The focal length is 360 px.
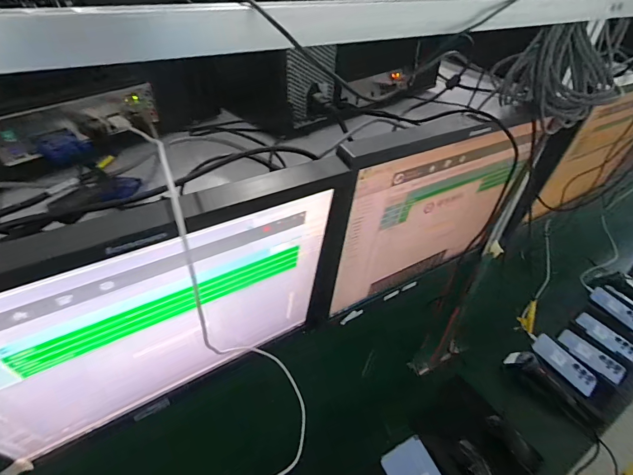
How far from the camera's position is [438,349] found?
35.14 inches

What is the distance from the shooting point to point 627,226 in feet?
3.53

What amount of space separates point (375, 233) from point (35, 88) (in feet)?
1.24

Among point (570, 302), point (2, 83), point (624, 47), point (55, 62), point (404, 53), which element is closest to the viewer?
point (55, 62)

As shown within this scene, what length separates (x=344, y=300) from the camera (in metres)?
0.52

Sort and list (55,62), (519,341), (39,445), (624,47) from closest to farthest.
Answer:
(55,62)
(39,445)
(624,47)
(519,341)

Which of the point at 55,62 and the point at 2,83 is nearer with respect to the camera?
the point at 55,62

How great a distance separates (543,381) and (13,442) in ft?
3.23

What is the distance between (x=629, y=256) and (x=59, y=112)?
4.676 feet

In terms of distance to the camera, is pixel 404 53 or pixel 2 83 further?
pixel 404 53

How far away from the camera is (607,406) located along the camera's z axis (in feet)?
2.59

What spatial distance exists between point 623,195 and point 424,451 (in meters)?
0.98

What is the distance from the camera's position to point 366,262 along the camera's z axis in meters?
0.49

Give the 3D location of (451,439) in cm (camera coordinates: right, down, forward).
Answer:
(29.8, 44.4, 77.8)

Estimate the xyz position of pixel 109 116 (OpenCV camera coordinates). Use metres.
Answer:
(-0.225, -0.132, 0.404)

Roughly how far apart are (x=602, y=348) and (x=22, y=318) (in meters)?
1.18

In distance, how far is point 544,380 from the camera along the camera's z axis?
2.780 ft

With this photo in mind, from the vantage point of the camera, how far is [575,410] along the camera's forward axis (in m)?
0.79

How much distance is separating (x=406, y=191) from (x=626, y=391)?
0.87 m

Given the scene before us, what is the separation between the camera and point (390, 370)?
0.88 m

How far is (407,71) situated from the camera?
0.57 meters

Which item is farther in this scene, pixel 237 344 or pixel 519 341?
pixel 519 341

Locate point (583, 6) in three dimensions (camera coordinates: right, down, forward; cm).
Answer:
(33.7, -29.0, 43.7)
